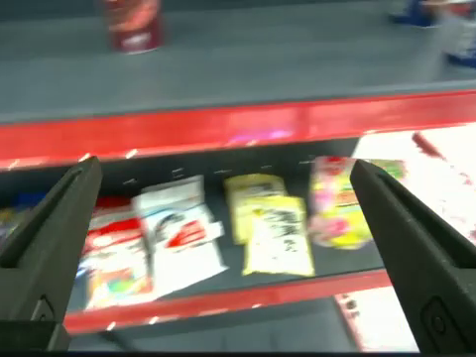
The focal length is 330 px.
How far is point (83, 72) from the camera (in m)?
0.381
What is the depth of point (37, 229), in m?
0.092
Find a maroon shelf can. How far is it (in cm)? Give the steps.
Pixel: (134, 22)
Edge pixels: (108, 26), (161, 26)
Apparent size = 161 - 108 = 53 px
True size: about 6.8 cm
Distance from the camera = focal length * true size / apparent size = 330 * 6.8 / 53 = 42.3 cm
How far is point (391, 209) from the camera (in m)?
0.102
